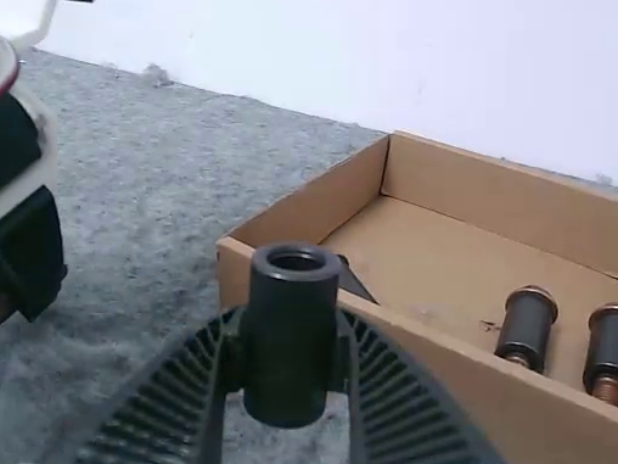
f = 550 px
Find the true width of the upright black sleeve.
about 2.0 cm

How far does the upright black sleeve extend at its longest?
about 3.7 cm

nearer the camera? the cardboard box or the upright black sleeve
the upright black sleeve

